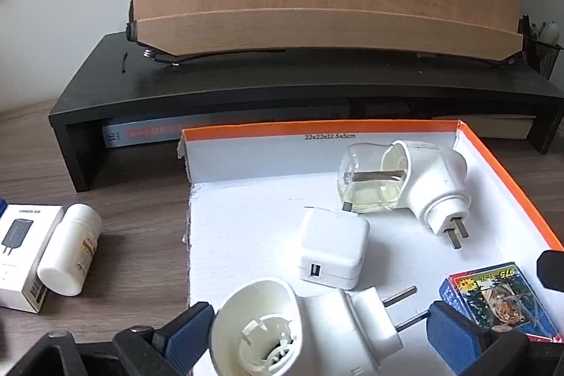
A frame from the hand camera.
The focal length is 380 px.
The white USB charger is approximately 1.5 inches in width.
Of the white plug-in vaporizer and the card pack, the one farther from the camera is the card pack.
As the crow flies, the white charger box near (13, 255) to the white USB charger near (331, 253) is 8.2 inches.
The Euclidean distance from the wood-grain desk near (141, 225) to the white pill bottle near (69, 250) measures 2.5 inches.
